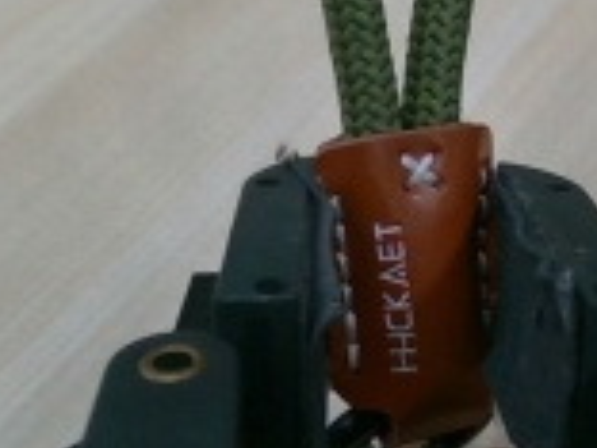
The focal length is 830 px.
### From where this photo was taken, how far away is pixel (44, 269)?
Close to 16.6cm.

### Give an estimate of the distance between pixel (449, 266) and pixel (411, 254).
That's roughly 0.5cm.

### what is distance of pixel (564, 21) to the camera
20.2cm from the camera.

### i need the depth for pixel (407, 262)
It's 9.5cm away.

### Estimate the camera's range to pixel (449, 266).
9.6cm from the camera.

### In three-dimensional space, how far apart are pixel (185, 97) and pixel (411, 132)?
roughly 10.5cm

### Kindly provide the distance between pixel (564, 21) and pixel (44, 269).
Estimated: 13.5cm.

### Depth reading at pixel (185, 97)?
18.9cm from the camera.

